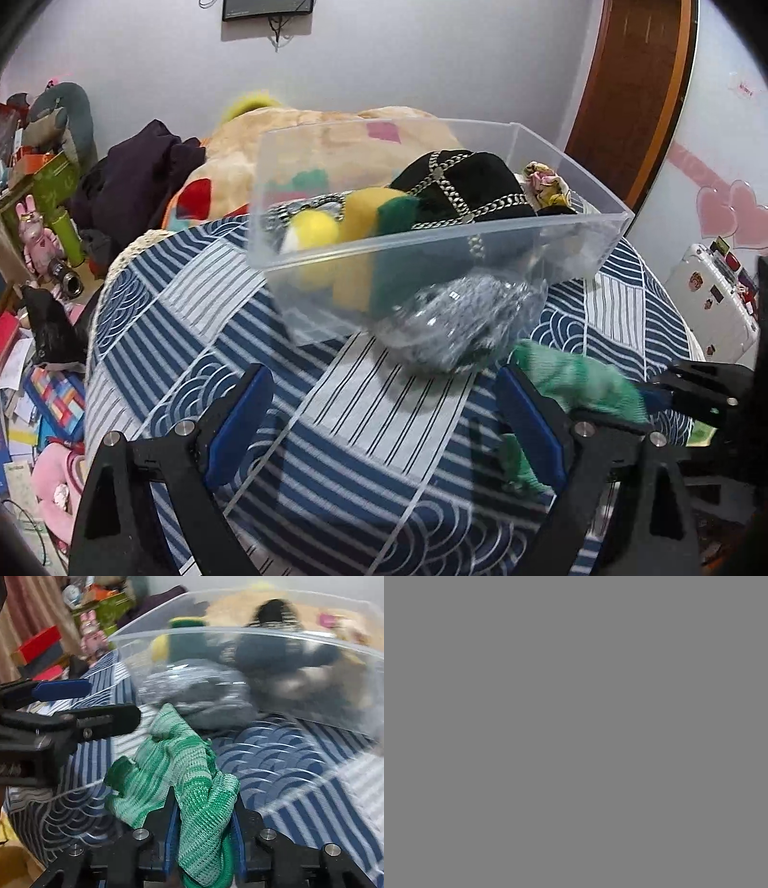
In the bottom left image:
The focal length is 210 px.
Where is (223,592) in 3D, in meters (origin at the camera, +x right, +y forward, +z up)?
(0.038, 0.235, 0.182)

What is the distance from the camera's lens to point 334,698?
11.5 centimetres

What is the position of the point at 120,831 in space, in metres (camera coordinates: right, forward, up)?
(-0.047, 0.123, -0.063)

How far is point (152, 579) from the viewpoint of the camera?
1405mm

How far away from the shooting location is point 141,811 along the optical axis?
0.371 feet

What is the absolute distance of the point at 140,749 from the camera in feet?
0.425

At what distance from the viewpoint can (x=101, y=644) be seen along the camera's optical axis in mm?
953

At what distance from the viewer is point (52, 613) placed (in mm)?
1265

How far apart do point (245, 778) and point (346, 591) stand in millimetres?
1520

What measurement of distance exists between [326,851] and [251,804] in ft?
0.194

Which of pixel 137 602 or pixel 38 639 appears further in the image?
pixel 137 602

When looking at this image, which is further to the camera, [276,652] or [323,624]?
[323,624]

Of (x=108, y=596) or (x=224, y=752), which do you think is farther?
(x=108, y=596)

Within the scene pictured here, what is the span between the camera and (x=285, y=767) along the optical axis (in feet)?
0.419

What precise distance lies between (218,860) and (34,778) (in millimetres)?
86

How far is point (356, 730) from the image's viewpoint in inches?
4.78

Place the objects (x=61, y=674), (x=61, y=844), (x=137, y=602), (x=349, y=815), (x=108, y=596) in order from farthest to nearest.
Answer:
(x=137, y=602) → (x=108, y=596) → (x=61, y=674) → (x=61, y=844) → (x=349, y=815)

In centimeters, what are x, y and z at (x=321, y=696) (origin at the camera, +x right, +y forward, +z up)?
(8.3, 12.0, 2.4)

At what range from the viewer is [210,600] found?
9.91 inches

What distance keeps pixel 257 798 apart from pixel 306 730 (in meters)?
0.066

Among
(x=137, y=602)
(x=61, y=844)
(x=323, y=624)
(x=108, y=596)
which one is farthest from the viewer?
(x=137, y=602)

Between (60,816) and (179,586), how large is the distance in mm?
900

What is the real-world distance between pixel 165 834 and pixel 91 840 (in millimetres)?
81
